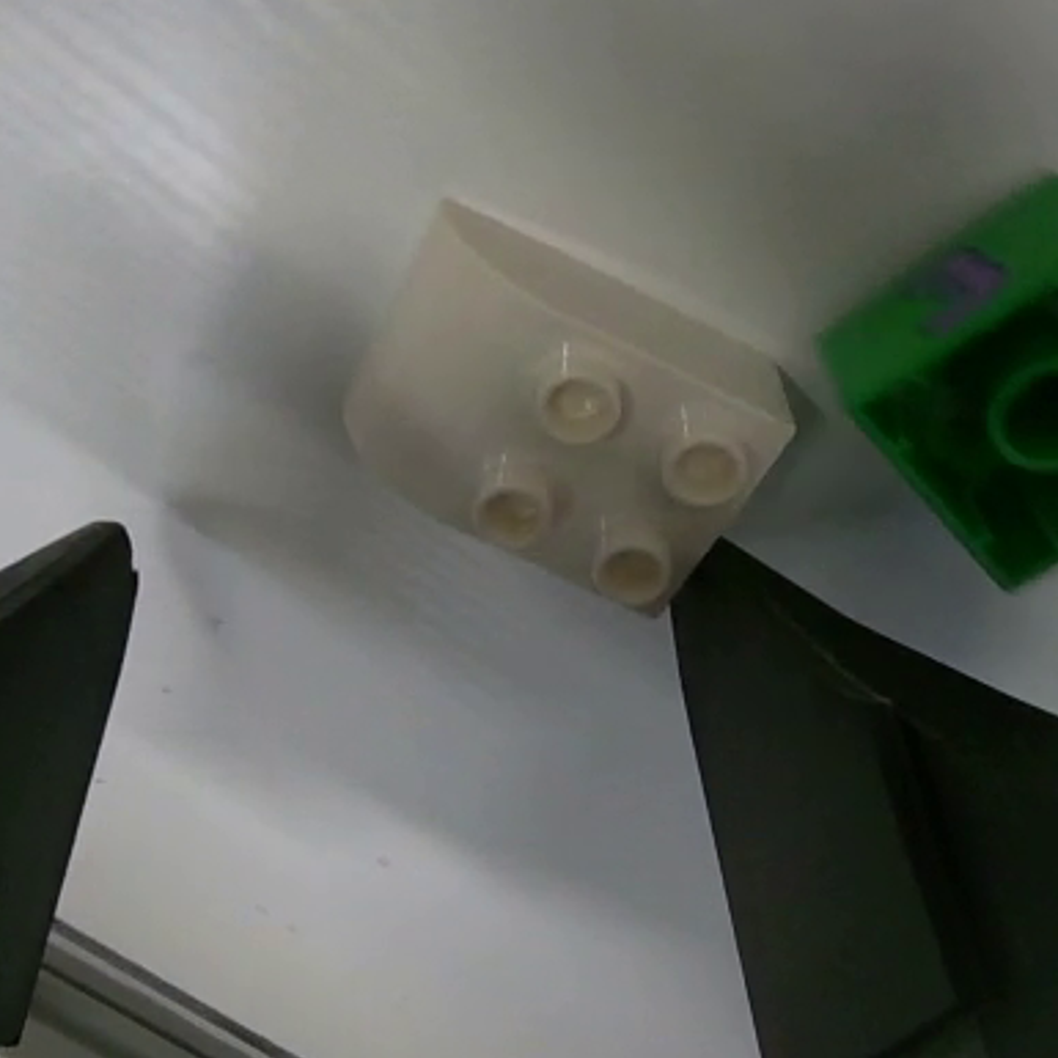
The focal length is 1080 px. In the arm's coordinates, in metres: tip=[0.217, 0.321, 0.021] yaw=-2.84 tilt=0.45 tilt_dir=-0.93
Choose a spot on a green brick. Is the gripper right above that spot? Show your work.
Green brick: at (1034, 372)
Where the gripper would land: (407, 522)
Error right in the image ≈ 0.070 m
Error up in the image ≈ 0.038 m
Image right, in the arm's axes = (cos(yaw), sin(yaw)) = (cos(-2.84), sin(-2.84)) = (-0.955, -0.297)
Image up, in the arm's axes = (-sin(yaw), cos(yaw)) = (0.297, -0.955)
Move = error right × image right + error up × image up = 0.070 × (-0.955, -0.297) + 0.038 × (0.297, -0.955) = (-0.056, -0.057) m
Target = tip + move = (0.217, 0.321) + (-0.056, -0.057) = (0.161, 0.264) m
Length of the move = √((-0.056)² + (-0.057)²) = 0.080 m
Lined up (within 0.02 m)? 0.080 ≥ 0.02, so no
